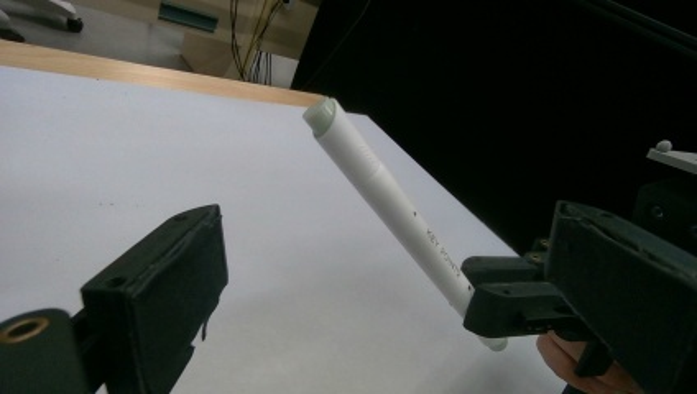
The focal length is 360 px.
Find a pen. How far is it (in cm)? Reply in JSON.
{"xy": [378, 186], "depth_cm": 12.1}
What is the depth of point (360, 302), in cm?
28.0
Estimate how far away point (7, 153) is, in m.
0.235
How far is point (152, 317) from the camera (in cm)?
6.2
